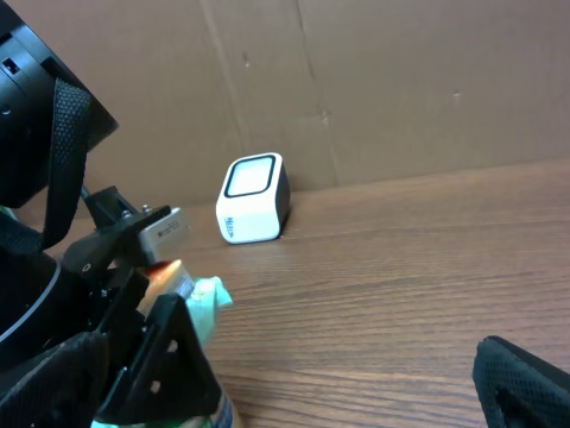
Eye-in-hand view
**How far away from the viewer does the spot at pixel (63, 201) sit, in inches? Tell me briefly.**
The distance from the camera to the spot at pixel (63, 201) is 6.3 in.

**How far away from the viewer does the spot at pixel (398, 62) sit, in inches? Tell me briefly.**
The distance from the camera to the spot at pixel (398, 62) is 20.8 in.

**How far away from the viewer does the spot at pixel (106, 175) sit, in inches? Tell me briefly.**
The distance from the camera to the spot at pixel (106, 175) is 31.6 in.

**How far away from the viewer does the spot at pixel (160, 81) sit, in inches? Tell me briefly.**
The distance from the camera to the spot at pixel (160, 81) is 25.9 in.

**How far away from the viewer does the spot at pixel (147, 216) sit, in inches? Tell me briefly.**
The distance from the camera to the spot at pixel (147, 216) is 9.7 in.

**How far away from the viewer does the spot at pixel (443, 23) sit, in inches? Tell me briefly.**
The distance from the camera to the spot at pixel (443, 23) is 19.3 in.

